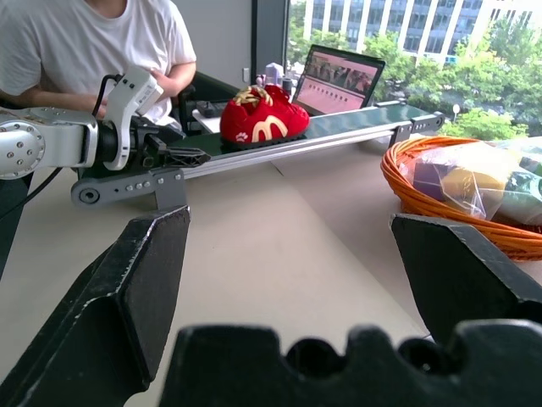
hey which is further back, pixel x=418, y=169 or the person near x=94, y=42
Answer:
the person near x=94, y=42
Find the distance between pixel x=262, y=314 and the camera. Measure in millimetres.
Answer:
about 334 millimetres
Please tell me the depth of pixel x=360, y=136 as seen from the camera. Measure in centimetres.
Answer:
about 57 centimetres
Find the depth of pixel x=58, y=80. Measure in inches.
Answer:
about 34 inches
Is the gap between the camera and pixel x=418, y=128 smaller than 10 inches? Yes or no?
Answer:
no
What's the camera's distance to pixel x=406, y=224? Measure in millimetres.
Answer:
about 96 millimetres
